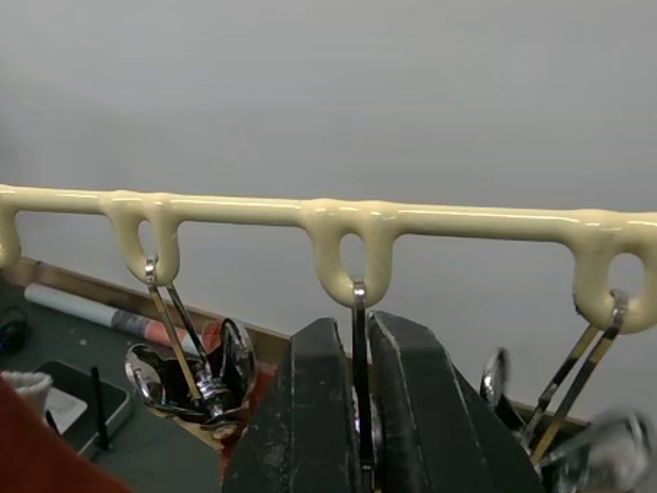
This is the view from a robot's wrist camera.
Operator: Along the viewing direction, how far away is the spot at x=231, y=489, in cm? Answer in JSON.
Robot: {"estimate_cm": 6.3}
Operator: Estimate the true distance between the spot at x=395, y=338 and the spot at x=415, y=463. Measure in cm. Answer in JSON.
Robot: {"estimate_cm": 2.4}
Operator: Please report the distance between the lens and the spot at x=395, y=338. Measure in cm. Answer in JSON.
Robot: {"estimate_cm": 8.5}
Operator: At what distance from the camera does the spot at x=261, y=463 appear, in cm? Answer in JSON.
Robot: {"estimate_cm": 6.5}
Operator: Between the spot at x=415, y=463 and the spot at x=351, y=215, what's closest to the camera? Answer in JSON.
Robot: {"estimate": "spot at x=415, y=463"}
